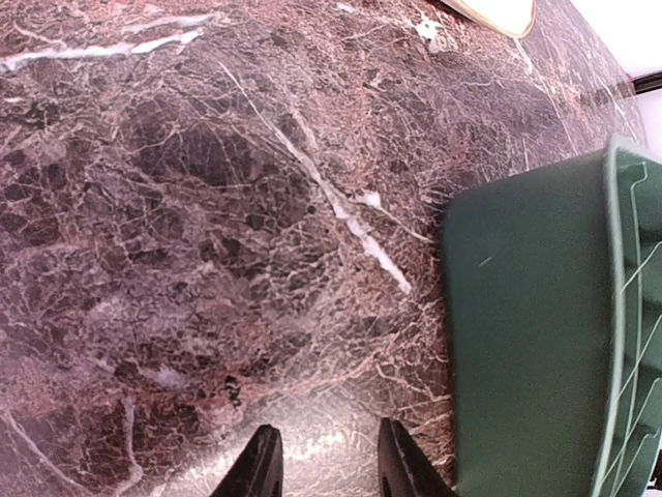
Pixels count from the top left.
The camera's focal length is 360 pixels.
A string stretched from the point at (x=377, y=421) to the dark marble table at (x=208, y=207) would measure 11 centimetres.
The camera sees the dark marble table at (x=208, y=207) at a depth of 11 centimetres.
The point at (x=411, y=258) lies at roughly 15 centimetres from the camera.
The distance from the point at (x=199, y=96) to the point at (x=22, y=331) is 10 centimetres.
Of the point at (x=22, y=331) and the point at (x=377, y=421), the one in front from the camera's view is the point at (x=22, y=331).
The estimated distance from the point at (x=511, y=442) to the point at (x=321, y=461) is 8 centimetres.
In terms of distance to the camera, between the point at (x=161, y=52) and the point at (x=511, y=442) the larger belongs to the point at (x=511, y=442).
